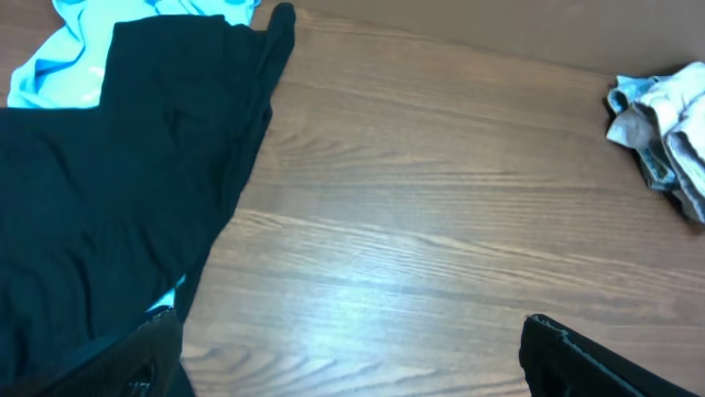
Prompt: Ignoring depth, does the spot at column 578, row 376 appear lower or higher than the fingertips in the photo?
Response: Lower

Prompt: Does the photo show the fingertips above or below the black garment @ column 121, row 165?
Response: Below

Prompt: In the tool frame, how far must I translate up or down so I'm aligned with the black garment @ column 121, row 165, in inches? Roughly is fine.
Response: Down by 3 in

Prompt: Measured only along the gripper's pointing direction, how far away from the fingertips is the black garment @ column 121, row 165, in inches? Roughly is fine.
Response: ~12 in

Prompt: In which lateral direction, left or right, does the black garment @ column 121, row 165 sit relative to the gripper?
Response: Left

